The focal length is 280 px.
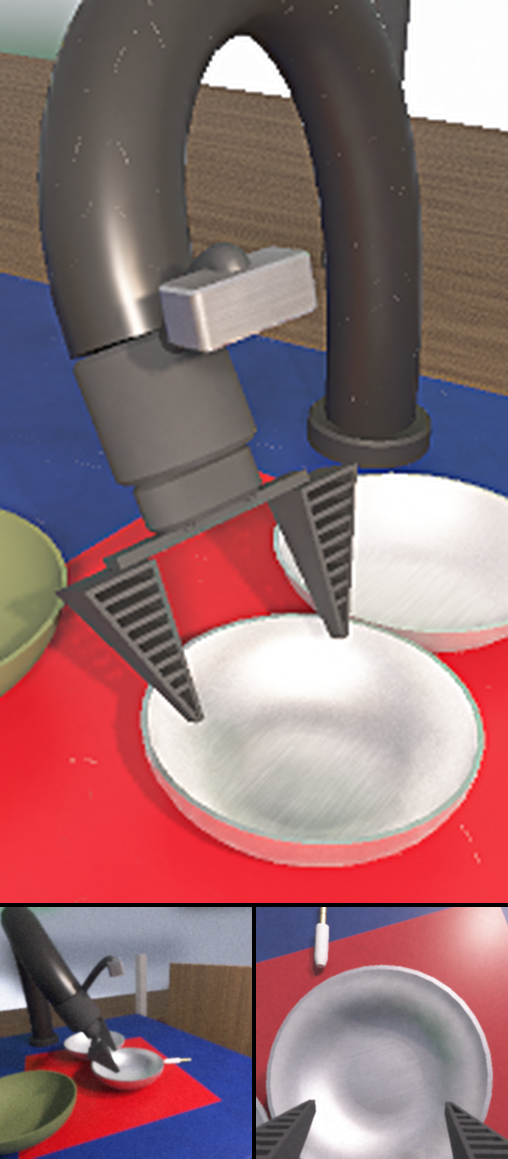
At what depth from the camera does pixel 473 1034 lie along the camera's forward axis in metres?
0.194

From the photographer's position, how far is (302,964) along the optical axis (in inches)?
10.52

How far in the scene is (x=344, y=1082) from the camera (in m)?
0.231

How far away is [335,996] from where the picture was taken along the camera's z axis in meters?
0.224

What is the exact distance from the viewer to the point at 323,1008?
0.740ft

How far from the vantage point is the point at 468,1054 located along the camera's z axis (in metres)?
0.203

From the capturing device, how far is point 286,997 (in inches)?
10.30

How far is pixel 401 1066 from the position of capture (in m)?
0.228

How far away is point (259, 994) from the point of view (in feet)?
0.874
